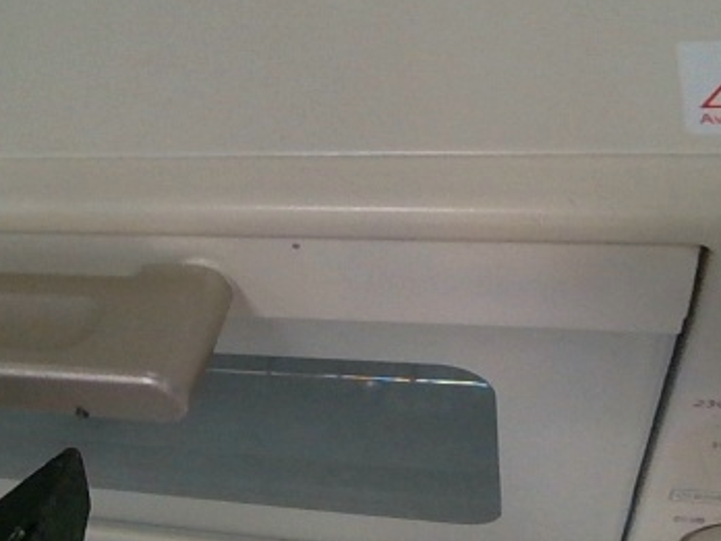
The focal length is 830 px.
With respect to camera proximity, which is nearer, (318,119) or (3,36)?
(318,119)

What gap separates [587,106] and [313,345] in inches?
2.68

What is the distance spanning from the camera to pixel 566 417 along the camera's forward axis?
0.561 feet

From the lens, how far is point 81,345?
0.135m

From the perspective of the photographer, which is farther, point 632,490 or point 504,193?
point 632,490

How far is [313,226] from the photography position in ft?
0.437

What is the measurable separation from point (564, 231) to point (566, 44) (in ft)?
0.132

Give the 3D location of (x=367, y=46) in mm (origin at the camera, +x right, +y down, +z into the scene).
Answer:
(1, -42, 154)

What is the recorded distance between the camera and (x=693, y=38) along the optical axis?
143mm

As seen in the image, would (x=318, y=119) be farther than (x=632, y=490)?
No

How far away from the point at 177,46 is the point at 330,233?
5.8 cm

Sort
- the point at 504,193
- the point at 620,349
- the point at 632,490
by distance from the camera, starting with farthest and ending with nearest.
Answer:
the point at 632,490, the point at 620,349, the point at 504,193

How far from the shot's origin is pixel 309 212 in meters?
0.132

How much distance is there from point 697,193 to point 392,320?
0.055 meters

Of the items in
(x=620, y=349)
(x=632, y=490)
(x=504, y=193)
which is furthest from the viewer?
(x=632, y=490)

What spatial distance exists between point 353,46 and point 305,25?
0.013 metres

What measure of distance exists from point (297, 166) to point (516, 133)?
36 mm

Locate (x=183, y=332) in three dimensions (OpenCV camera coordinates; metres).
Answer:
(-0.029, 0.010, 0.135)

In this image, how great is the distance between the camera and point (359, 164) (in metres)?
0.136

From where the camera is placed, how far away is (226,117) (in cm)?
14.8

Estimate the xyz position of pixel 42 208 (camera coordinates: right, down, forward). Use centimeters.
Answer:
(-5.5, -1.1, 14.2)

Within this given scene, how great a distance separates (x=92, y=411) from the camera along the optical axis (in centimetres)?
13.6

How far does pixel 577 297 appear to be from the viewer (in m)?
0.136
